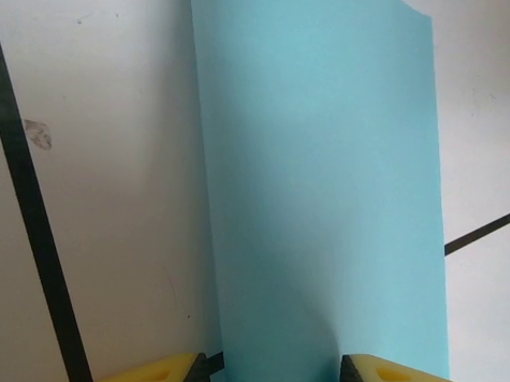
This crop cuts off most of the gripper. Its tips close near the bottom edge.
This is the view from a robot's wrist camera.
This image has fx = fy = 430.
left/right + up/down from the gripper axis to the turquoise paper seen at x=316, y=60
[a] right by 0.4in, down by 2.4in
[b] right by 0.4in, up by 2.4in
[b]
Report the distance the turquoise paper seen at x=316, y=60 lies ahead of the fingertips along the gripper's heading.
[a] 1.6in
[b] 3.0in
[a]
